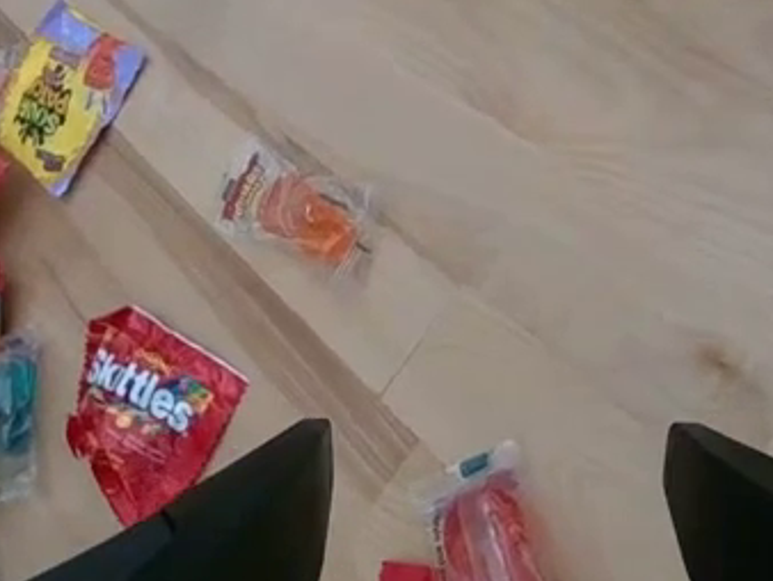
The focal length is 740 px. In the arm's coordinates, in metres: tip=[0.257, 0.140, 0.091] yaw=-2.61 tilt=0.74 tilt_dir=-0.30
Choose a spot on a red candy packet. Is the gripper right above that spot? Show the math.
Red candy packet: at (163, 392)
Spot straight below the gripper: (672, 441)
Gap right in the picture: about -0.182 m
Gap up in the picture: about 0.016 m
Picture right, in the arm's axes = (cos(yaw), sin(yaw)) = (cos(-2.61), sin(-2.61)) = (-0.862, -0.507)
Picture up, in the arm's axes = (-sin(yaw), cos(yaw)) = (0.507, -0.862)
Move = gap right * picture right + gap up * picture up = -0.182 * (-0.862, -0.507) + 0.016 * (0.507, -0.862) = (0.165, 0.078) m
Target = tip + move = (0.257, 0.140) + (0.165, 0.078) = (0.422, 0.218) m
Distance to move = sqrt(0.165^2 + 0.078^2) = 0.183 m
Lined up (within 0.02 m)? 0.183 >= 0.02, so no
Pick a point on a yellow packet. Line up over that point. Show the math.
Yellow packet: at (76, 69)
Spot straight below the gripper: (672, 441)
Gap right in the picture: about -0.268 m
Gap up in the picture: about 0.172 m
Picture right, in the arm's axes = (cos(yaw), sin(yaw)) = (cos(-2.61), sin(-2.61)) = (-0.862, -0.507)
Picture up, in the arm's axes = (-sin(yaw), cos(yaw)) = (0.507, -0.862)
Move = gap right * picture right + gap up * picture up = -0.268 * (-0.862, -0.507) + 0.172 * (0.507, -0.862) = (0.318, -0.012) m
Target = tip + move = (0.257, 0.140) + (0.318, -0.012) = (0.575, 0.128) m
Distance to move = sqrt(0.318^2 + (-0.012)^2) = 0.318 m
Already lined up (within 0.02 m)? 0.318 >= 0.02, so no
